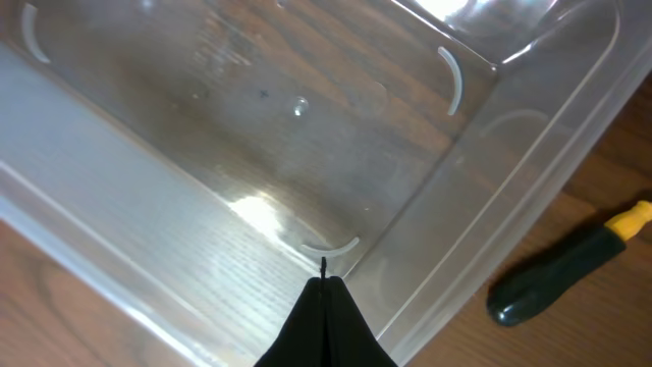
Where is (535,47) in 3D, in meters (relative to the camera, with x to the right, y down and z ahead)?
(0.116, -0.074, 0.180)

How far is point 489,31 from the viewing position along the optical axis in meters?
0.18

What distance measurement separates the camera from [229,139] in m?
0.21

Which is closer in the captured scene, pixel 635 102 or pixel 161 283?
pixel 635 102

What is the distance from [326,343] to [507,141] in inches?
6.52

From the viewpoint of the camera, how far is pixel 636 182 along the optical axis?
0.18m

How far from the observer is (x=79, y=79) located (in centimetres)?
22.6

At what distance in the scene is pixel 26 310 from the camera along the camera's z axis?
25.5 centimetres

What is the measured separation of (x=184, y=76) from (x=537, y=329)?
0.882 feet

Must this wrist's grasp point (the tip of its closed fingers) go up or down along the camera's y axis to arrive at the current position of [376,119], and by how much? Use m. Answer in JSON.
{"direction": "up", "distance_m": 0.072}

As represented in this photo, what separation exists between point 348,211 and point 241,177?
0.07 m

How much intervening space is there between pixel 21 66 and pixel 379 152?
0.843 ft

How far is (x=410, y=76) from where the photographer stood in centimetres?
19.1

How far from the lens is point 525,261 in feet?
0.63

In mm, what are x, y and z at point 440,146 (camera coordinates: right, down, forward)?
(69, -21, 193)

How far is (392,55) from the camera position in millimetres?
191

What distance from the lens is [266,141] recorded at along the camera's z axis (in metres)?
0.21

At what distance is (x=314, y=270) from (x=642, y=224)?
0.592 ft

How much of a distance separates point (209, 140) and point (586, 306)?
0.25 metres

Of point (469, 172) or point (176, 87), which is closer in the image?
point (469, 172)

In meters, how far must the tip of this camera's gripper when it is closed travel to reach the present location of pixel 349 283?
0.12

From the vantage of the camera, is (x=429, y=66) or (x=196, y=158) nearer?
(x=429, y=66)

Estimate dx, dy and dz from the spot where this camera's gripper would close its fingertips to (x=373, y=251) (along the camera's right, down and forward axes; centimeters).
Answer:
(3.2, 0.8, 11.2)

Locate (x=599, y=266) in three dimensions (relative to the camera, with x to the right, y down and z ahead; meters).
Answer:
(0.149, 0.046, 0.177)

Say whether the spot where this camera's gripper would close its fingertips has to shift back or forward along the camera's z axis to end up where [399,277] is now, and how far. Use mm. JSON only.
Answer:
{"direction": "forward", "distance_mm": 111}
